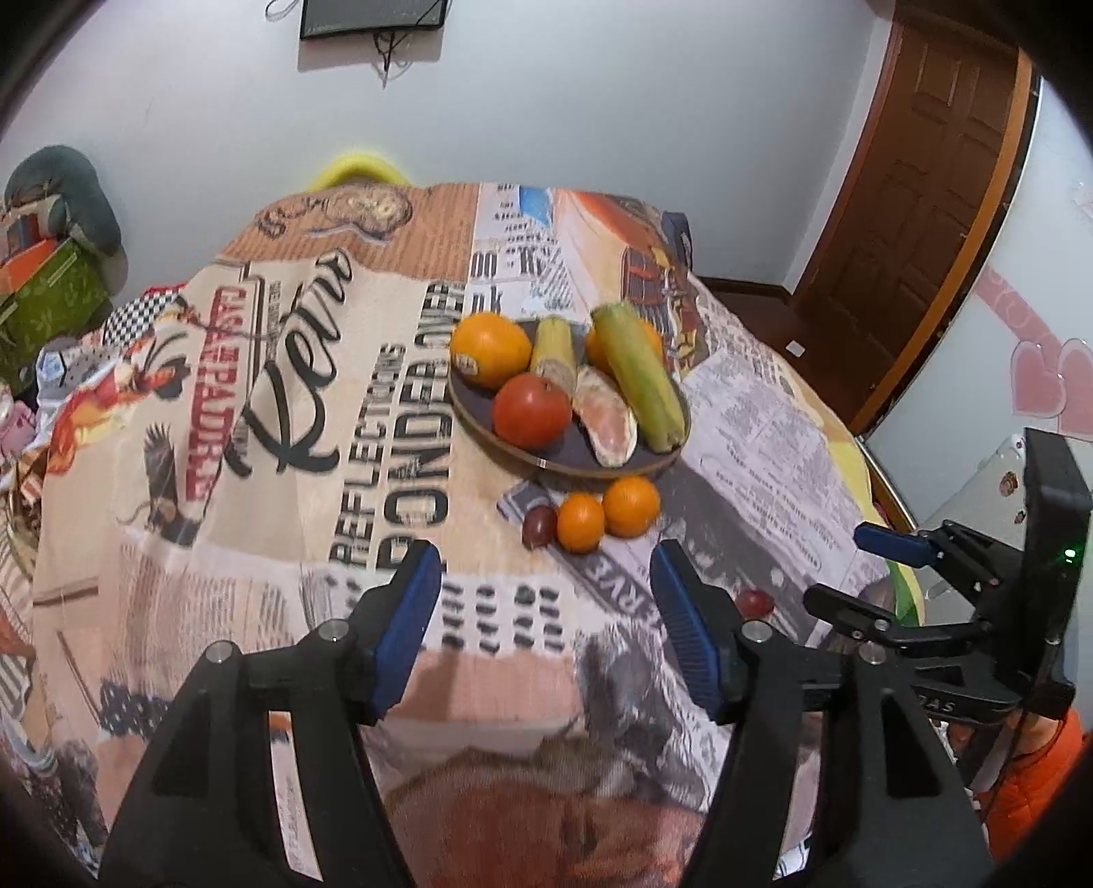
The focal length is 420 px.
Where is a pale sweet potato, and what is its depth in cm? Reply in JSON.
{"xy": [604, 427], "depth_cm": 29.3}
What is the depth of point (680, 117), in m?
1.13
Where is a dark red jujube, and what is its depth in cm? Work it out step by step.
Pixel: (540, 526)
Edges: (539, 505), (539, 548)
Size in pixels = 548 - 505 = 43 px
True size: about 2.6 cm
Distance from the camera = focal length * true size / size in pixels = 420 * 2.6 / 43 = 25.4 cm
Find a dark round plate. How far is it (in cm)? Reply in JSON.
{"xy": [529, 456], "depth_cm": 26.0}
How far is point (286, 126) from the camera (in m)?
0.78
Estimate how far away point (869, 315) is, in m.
1.50
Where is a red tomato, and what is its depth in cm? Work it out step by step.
Pixel: (532, 410)
Edges: (495, 394), (567, 430)
Size in pixels = sqrt((567 - 495)^2 + (430 - 394)^2) = 80 px
True size: about 5.0 cm
Distance from the camera = focal length * true size / size in pixels = 420 * 5.0 / 80 = 26.2 cm
